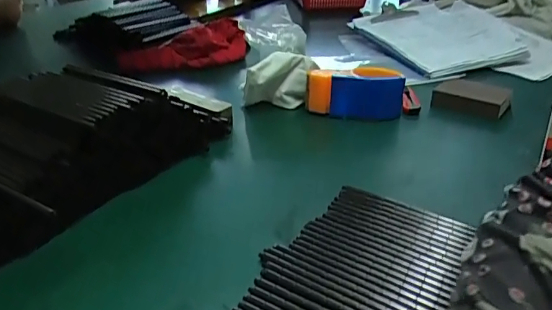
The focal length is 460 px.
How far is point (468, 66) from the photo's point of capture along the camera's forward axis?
0.845 metres

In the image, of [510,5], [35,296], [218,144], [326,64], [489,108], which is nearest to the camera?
[35,296]

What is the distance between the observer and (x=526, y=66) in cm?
88.7

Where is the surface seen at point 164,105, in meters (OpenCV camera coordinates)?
(-0.124, -0.056, 0.516)

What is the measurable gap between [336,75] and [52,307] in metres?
0.462

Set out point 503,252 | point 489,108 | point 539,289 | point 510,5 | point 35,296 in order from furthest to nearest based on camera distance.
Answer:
point 510,5
point 489,108
point 35,296
point 503,252
point 539,289

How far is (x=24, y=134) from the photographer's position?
45.4 centimetres

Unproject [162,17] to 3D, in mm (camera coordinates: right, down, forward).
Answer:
(-271, -330, 1105)

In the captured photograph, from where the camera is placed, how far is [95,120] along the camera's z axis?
457 mm

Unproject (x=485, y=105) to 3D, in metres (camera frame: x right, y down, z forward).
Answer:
(0.302, -0.072, 0.665)

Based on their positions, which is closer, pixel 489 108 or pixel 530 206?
pixel 530 206

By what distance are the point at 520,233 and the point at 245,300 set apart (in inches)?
7.84

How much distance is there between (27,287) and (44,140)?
5.53 inches

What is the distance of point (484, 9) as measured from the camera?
104.7cm

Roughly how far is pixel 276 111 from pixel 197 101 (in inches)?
4.86

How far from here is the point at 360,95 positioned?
0.686 meters

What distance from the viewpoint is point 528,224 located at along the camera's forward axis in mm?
268

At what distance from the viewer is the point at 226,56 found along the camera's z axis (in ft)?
2.878

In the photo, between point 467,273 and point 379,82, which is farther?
point 379,82

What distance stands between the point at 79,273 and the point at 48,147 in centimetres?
12.6

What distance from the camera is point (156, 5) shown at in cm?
110.3

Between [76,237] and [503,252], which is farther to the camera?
[76,237]

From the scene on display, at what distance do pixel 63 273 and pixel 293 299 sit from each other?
213 millimetres
